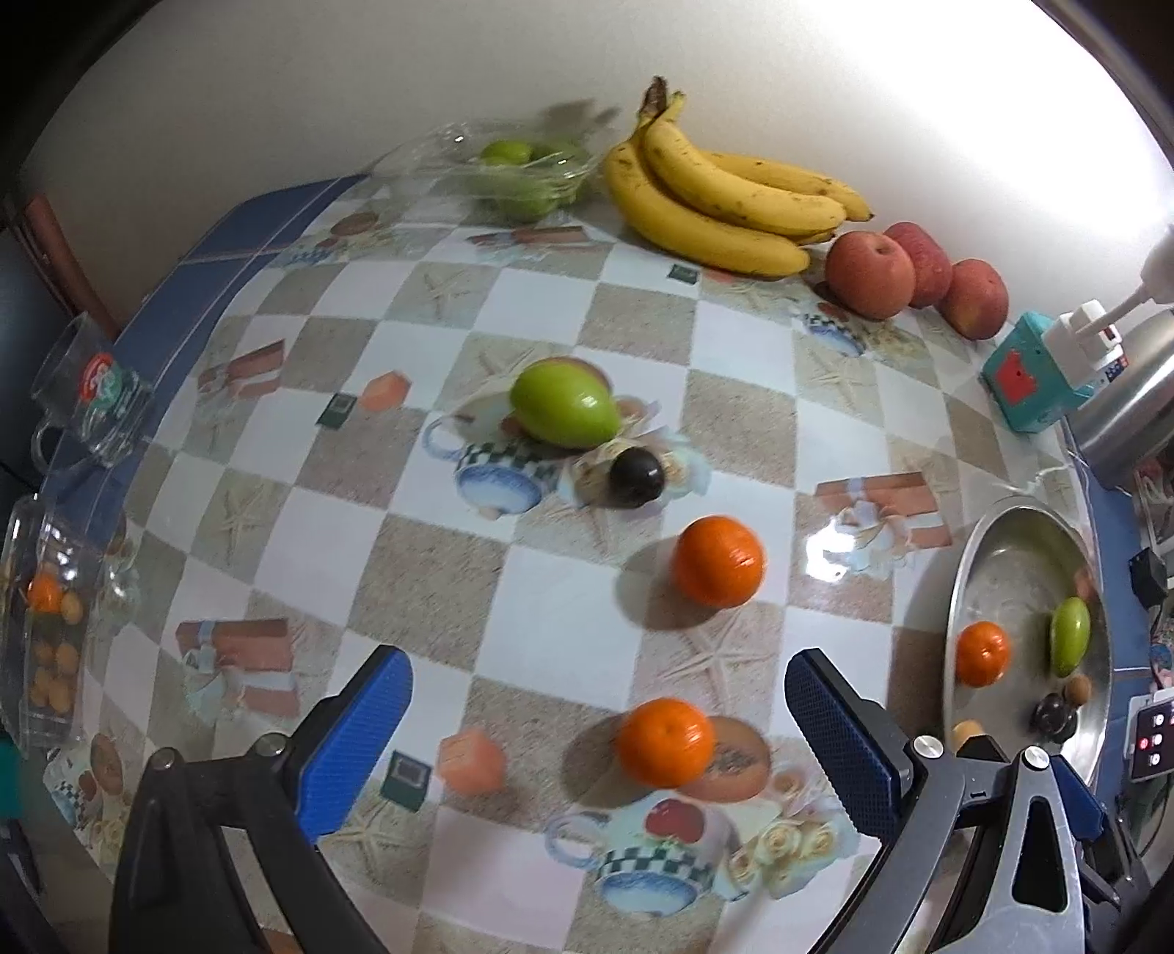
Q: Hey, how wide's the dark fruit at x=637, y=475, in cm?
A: 2.5 centimeters
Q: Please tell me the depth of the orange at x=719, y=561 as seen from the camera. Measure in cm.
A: 17.1 centimeters
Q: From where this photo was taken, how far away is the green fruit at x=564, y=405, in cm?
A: 19.7 centimeters
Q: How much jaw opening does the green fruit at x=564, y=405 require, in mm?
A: 54 millimeters
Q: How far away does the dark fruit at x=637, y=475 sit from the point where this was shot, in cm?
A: 19.9 centimeters
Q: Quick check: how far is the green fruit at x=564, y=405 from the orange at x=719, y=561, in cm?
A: 9.5 centimeters
